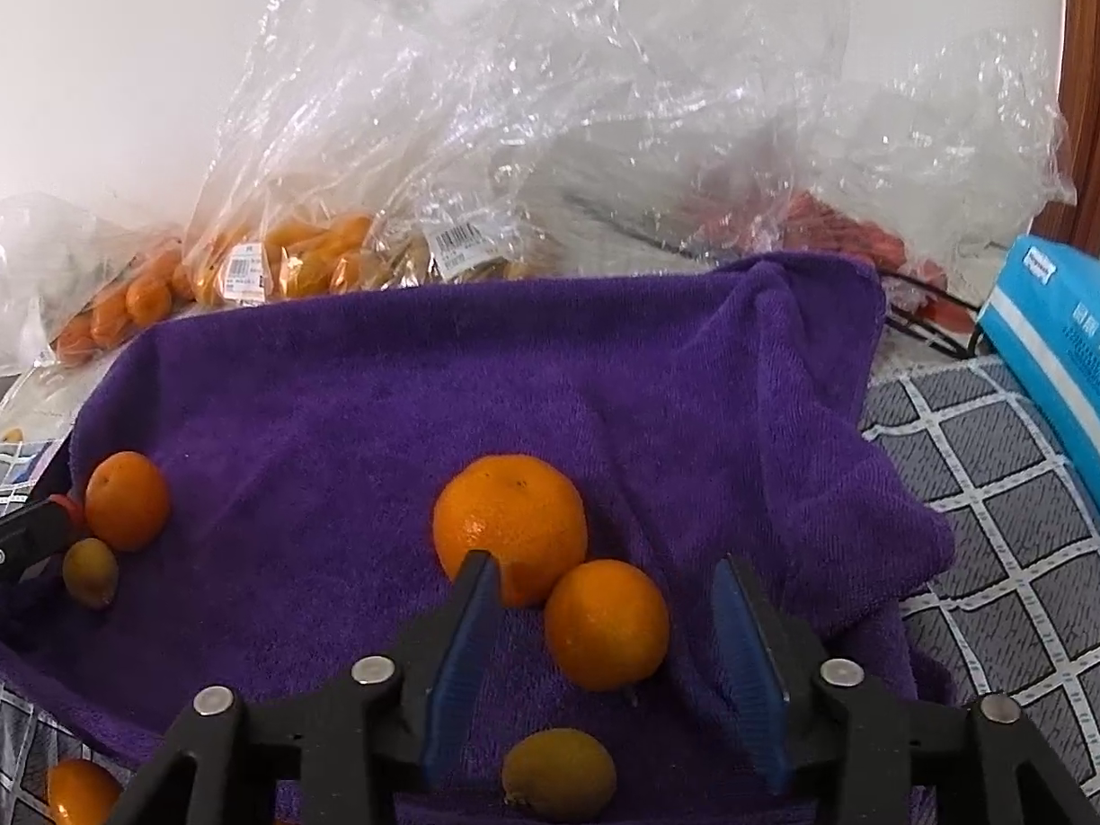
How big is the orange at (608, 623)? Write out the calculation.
Actual span ≈ 3.0 cm
Edges: (547, 644), (665, 605)
Span in pixels = √((665 - 547)² + (644 - 605)²) = 124 px
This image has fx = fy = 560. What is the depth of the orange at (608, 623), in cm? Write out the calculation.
Distance from the camera = focal length × actual span / span in pixels = 560 × 3.0 / 124 = 13.5 cm
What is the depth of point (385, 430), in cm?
21.0
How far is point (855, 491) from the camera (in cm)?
13.4
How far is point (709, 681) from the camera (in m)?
0.130
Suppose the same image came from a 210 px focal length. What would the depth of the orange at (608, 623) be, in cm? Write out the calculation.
Distance from the camera = focal length × actual span / span in pixels = 210 × 3.0 / 124 = 5.1 cm
